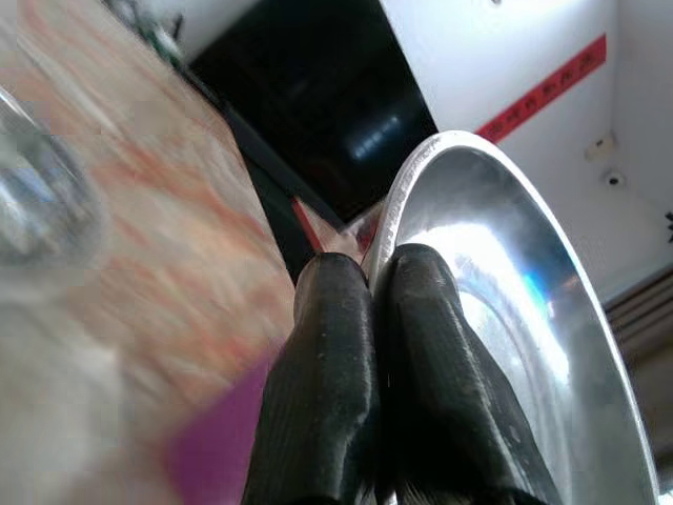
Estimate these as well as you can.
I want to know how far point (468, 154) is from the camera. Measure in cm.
15.2 cm
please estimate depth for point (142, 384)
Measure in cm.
26.1 cm
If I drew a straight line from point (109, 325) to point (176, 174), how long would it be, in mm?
351 mm
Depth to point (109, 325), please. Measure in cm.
27.3 cm
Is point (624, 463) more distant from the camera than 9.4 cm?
yes
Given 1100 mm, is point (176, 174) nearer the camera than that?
yes
